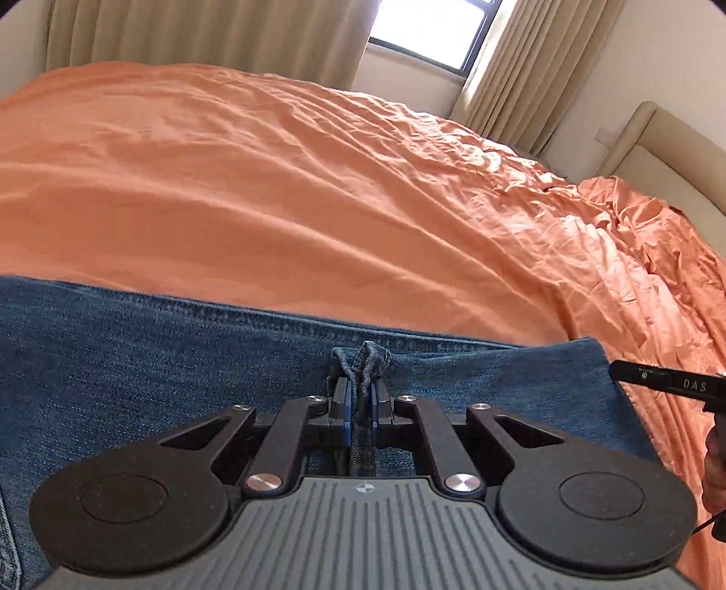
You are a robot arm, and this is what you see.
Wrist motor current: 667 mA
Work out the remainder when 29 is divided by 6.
The remainder is 5.
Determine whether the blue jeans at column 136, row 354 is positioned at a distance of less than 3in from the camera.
No
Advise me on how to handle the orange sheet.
Grip it gently and lift it slowly so the smooth fabric doesn't slip or snag.
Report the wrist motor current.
667 mA
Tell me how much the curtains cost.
I can't tell the price of the curtains from a photo.
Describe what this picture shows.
A black gripper pinches a fold of dark blue denim lying on a shiny orange sheet, with beige curtains and a window behind and part of another black device at the right.
